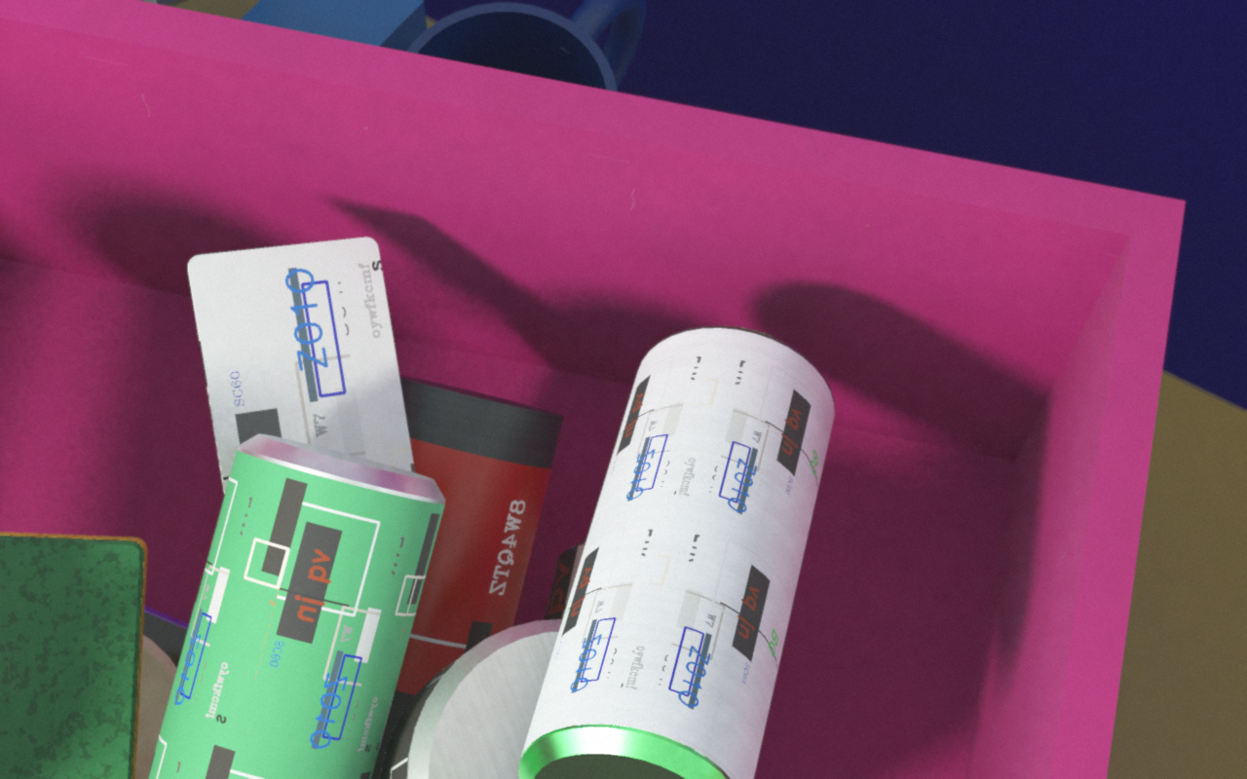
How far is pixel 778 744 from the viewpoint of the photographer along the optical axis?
68.9 cm

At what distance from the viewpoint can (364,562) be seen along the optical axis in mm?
556

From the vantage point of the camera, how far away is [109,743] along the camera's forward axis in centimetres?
60.2

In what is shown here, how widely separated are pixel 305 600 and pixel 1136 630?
278mm

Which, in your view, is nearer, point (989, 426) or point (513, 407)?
point (513, 407)

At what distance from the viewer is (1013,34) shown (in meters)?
1.18

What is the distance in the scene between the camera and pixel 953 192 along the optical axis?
22.42 inches

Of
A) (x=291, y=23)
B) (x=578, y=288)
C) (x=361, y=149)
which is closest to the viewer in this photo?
(x=361, y=149)

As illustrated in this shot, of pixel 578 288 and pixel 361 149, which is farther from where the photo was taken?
pixel 578 288

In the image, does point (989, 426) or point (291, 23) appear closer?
point (989, 426)

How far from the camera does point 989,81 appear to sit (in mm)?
1230

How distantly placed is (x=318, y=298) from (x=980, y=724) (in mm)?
227

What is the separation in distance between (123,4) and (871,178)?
19.2 centimetres

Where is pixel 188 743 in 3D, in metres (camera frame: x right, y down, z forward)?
(-0.104, 0.085, 0.557)

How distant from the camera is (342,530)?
55.4 cm

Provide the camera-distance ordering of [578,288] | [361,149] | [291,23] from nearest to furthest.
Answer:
[361,149] < [578,288] < [291,23]

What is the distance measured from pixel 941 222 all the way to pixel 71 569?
239 millimetres

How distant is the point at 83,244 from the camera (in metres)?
0.72

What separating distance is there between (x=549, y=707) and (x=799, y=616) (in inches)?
7.34

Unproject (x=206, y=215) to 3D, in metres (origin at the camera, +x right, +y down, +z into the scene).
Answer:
(-0.121, -0.050, 0.675)

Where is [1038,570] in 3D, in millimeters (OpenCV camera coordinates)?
(109, 48, 614)

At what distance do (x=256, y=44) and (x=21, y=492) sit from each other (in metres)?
0.20

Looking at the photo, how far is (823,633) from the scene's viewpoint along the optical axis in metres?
0.70
